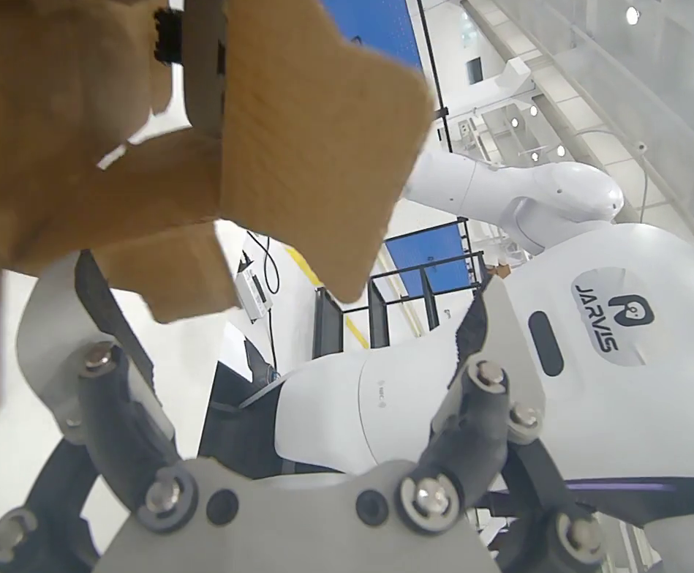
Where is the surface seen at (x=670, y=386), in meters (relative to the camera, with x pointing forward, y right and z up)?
(0.305, 0.263, -0.081)

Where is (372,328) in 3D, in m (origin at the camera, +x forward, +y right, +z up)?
(2.102, 0.145, -0.245)

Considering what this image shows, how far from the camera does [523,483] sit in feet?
0.277

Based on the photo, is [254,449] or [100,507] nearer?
[100,507]

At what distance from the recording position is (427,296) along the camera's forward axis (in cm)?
220.4

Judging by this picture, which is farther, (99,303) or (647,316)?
(647,316)

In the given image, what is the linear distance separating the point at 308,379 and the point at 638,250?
49.1 cm

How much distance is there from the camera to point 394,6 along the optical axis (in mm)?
2400

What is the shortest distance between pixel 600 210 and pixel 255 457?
2.356 feet

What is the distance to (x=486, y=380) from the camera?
0.089 meters

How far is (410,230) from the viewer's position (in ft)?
13.262

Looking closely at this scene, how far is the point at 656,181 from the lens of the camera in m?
3.962

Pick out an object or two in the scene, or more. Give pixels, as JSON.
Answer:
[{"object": "box", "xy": [309, 124]}]

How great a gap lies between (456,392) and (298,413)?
56.0 centimetres

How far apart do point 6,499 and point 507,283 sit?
0.528 metres

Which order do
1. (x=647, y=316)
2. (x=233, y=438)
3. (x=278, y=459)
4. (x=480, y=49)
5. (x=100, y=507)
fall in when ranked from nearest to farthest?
1. (x=100, y=507)
2. (x=647, y=316)
3. (x=278, y=459)
4. (x=233, y=438)
5. (x=480, y=49)

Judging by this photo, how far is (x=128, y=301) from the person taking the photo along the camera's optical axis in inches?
13.87

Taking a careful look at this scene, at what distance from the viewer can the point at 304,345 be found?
2098 millimetres
